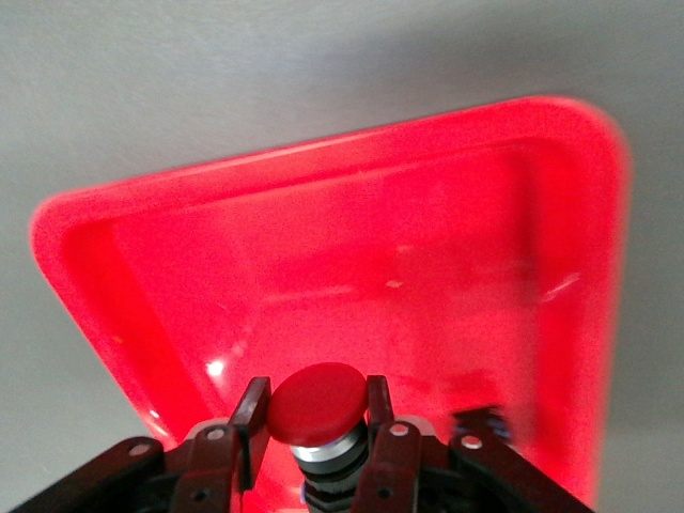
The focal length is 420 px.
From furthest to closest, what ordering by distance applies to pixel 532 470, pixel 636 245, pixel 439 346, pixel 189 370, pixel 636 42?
pixel 189 370 > pixel 439 346 > pixel 636 245 > pixel 636 42 > pixel 532 470

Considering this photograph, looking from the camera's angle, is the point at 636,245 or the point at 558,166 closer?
the point at 558,166

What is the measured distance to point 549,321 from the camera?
21.2 centimetres

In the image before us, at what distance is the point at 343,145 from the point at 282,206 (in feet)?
0.165

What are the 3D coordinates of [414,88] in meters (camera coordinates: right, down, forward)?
(0.028, -0.071, 0.169)

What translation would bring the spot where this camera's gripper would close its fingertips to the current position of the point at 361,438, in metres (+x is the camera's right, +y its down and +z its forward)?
(0.016, -0.003, -0.025)

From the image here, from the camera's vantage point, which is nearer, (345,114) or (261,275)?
(345,114)

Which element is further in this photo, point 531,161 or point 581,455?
point 581,455

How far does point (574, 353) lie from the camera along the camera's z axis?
205 millimetres

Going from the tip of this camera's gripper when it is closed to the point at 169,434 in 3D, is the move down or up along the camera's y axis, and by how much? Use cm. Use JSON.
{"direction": "down", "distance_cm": 4.6}

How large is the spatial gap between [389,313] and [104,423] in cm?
23.2

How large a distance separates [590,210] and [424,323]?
3.89 inches

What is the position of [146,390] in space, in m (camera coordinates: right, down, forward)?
(-0.117, 0.076, 0.242)

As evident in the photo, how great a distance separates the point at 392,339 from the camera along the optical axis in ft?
0.765

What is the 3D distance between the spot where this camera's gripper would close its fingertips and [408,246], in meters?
0.090

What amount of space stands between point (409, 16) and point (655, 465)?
1.009 ft

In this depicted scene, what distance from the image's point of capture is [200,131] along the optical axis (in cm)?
18.6

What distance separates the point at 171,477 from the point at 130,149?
5.92 inches

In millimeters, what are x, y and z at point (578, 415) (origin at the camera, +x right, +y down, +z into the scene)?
(125, 83, 220)

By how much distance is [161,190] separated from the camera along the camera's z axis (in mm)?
179

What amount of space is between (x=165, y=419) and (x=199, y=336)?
0.192 feet

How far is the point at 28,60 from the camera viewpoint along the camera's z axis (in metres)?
0.178

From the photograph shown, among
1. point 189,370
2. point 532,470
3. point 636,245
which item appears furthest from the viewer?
point 189,370

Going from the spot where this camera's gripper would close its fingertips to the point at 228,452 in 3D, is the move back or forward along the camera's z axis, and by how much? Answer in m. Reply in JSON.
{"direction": "back", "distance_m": 0.056}

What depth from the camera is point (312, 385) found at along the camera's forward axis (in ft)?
0.492

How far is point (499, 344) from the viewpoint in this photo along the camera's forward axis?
9.00 inches

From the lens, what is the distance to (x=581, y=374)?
208mm
